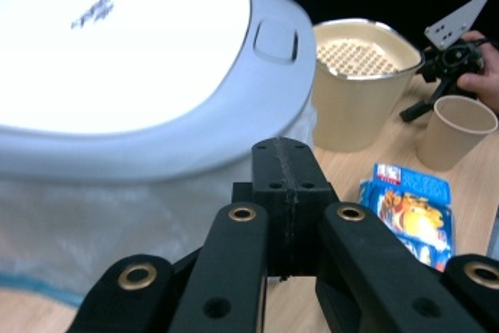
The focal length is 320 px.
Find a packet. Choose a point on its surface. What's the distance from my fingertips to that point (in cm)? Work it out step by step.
Where the fingertips would meet: pixel (284, 179), depth ≈ 11.2 cm
Packet: pixel (404, 194), depth ≈ 34.3 cm
Forward = object depth - fingertip depth = 34.3 - 11.2 = 23.1 cm
Right of the fingertips ≈ 15.2 cm
Down from the fingertips ≈ 2.1 cm
Total distance = √(forward² + right² + down²) = √(23.1² + 15.2² + 2.1²) = 27.7 cm
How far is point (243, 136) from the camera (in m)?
0.119
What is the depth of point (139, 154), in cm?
10.8
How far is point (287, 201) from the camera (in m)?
0.084
